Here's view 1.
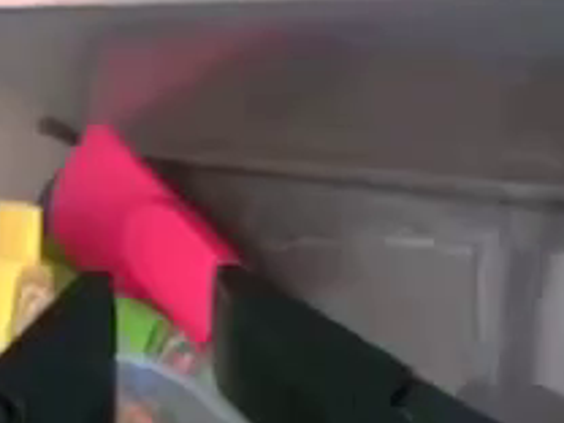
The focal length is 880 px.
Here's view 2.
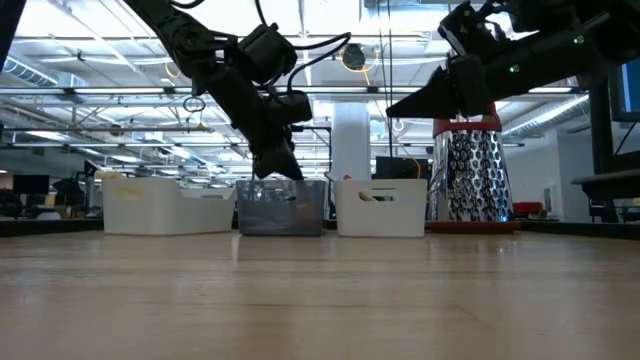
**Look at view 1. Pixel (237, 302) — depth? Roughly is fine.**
Approx. 4 inches.

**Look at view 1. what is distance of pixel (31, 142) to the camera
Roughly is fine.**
Approx. 9 inches.

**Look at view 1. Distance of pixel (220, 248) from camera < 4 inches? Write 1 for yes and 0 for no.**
0

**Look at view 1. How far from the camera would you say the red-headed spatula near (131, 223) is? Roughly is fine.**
Approx. 8 inches.

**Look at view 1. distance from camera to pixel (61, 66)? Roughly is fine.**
Approx. 7 inches.

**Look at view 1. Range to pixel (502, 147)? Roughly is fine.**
Approx. 7 inches.

